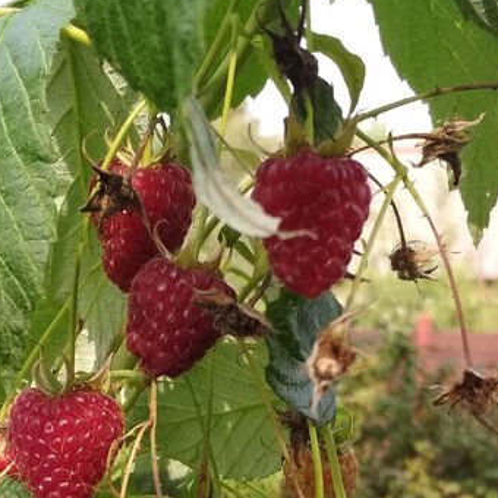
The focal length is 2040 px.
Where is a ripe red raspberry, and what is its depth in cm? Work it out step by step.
Location: (312, 217)
Opposite edges: (312, 148), (312, 295)
Apparent size = 295 - 148 = 147 px
Real size ≈ 2.2 cm
Distance = focal length · real size / apparent size = 2040 · 2.2 / 147 = 30.5 cm
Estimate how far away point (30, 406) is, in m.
0.335
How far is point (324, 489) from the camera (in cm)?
33.9
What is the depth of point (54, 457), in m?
0.333
